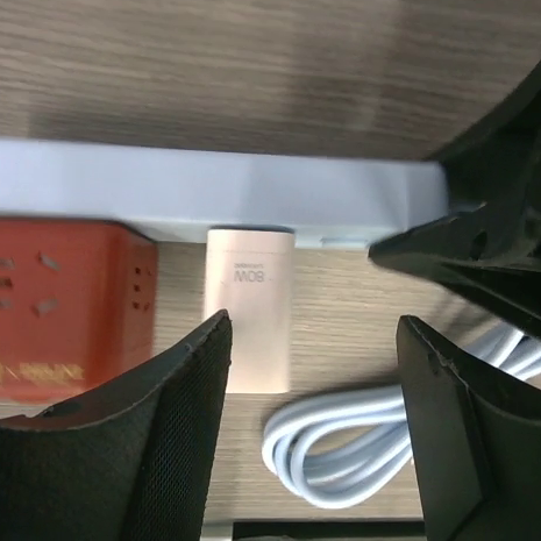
Question: If my eyes are on the red cube at pixel <49, 310> and I'm where the camera is, should I glance right or left to spot the plug?
Answer: Right.

Question: If the gripper were directly over the plug but should be over the red cube at pixel <49, 310>, which way should it shift to correct the error, right or left?
Answer: Left.

